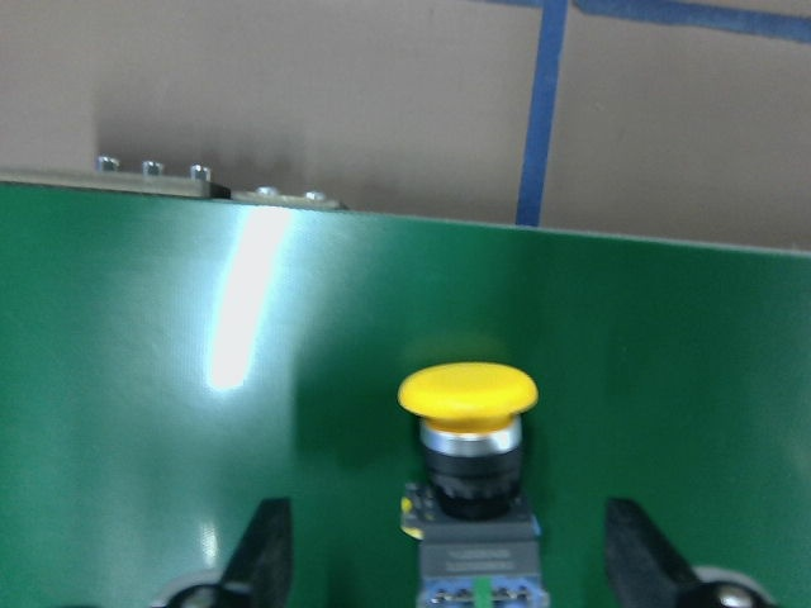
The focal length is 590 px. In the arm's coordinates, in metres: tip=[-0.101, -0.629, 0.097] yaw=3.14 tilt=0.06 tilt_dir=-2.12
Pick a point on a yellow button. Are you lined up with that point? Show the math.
Yellow button: at (463, 398)
Going straight down, the gripper lands at: (449, 494)
Offset right in the picture ≈ 0.005 m
Offset up in the picture ≈ 0.029 m
Picture right, in the arm's axes = (cos(yaw), sin(yaw)) = (cos(3.14), sin(3.14)) = (-1.000, 0.002)
Picture up, in the arm's axes = (-sin(yaw), cos(yaw)) = (-0.002, -1.000)
Move = offset right × picture right + offset up × picture up = 0.005 × (-1.000, 0.002) + 0.029 × (-0.002, -1.000) = (-0.005, -0.029) m
New position = tip + move = (-0.101, -0.629) + (-0.005, -0.029) = (-0.106, -0.658) m
Length of the move = √((-0.005)² + (-0.029)²) = 0.029 m
Lined up (within 0.02 m)? 0.029 ≥ 0.02, so no
